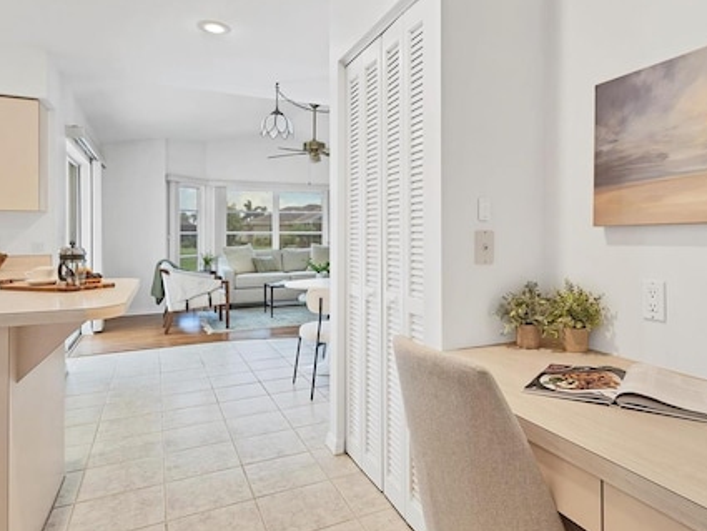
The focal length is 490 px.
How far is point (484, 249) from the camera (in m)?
1.682
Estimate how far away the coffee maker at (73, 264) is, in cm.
215.6
